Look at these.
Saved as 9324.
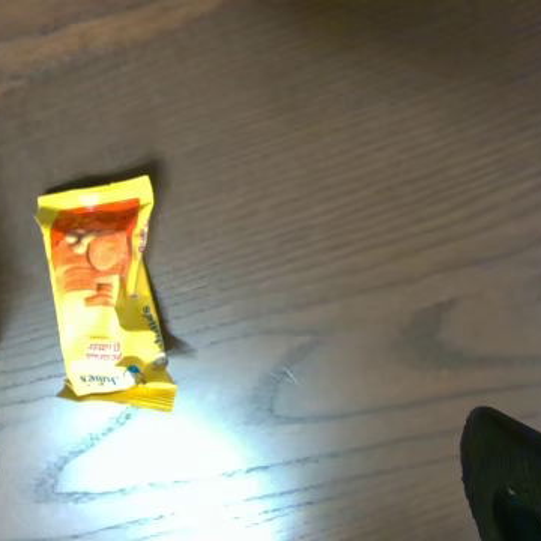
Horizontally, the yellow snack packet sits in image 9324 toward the left.
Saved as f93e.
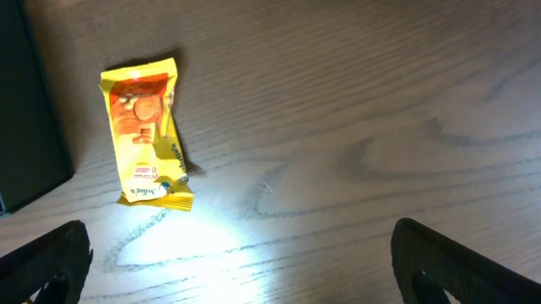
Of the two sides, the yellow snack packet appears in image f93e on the left.
